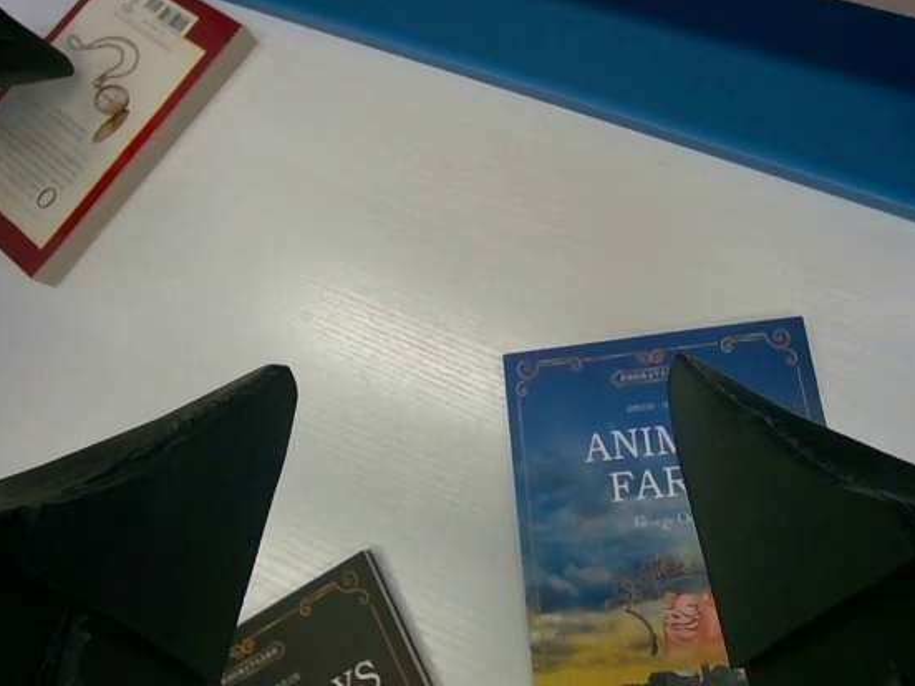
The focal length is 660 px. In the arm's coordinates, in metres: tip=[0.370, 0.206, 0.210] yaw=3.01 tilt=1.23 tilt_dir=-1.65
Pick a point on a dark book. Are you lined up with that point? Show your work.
Dark book: at (335, 635)
Going straight down, the gripper lands at: (552, 457)
Offset right in the image ≈ -0.104 m
Offset up in the image ≈ -0.077 m
Image right, in the arm's axes = (cos(yaw), sin(yaw)) = (cos(3.01), sin(3.01)) = (-0.991, 0.131)
Image up, in the arm's axes = (-sin(yaw), cos(yaw)) = (-0.131, -0.991)
Move = offset right × image right + offset up × image up = -0.104 × (-0.991, 0.131) + (-0.077) × (-0.131, -0.991) = (0.113, 0.063) m
New position = tip + move = (0.370, 0.206) + (0.113, 0.063) = (0.483, 0.269) m
Length of the move = √(0.113² + 0.063²) = 0.129 m
Lined up (within 0.02 m)? 0.129 ≥ 0.02, so no
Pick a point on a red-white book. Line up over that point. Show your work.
Red-white book: at (62, 148)
Going straight down, the gripper lands at: (552, 457)
Offset right in the image ≈ -0.296 m
Offset up in the image ≈ 0.194 m
Image right, in the arm's axes = (cos(yaw), sin(yaw)) = (cos(3.01), sin(3.01)) = (-0.991, 0.131)
Image up, in the arm's axes = (-sin(yaw), cos(yaw)) = (-0.131, -0.991)
Move = offset right × image right + offset up × image up = -0.296 × (-0.991, 0.131) + 0.194 × (-0.131, -0.991) = (0.268, -0.231) m
New position = tip + move = (0.370, 0.206) + (0.268, -0.231) = (0.638, -0.025) m
Length of the move = √(0.268² + (-0.231)²) = 0.354 m
Already lined up (within 0.02 m)? 0.354 ≥ 0.02, so no
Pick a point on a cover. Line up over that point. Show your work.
Cover: at (619, 595)
Going straight down, the gripper lands at: (552, 457)
Offset right in the image ≈ 0.027 m
Offset up in the image ≈ -0.061 m
Image right, in the arm's axes = (cos(yaw), sin(yaw)) = (cos(3.01), sin(3.01)) = (-0.991, 0.131)
Image up, in the arm's axes = (-sin(yaw), cos(yaw)) = (-0.131, -0.991)
Move = offset right × image right + offset up × image up = 0.027 × (-0.991, 0.131) + (-0.061) × (-0.131, -0.991) = (-0.019, 0.064) m
New position = tip + move = (0.370, 0.206) + (-0.019, 0.064) = (0.351, 0.270) m
Length of the move = √((-0.019)² + 0.064²) = 0.067 m
Already lined up (within 0.02 m)? 0.067 ≥ 0.02, so no
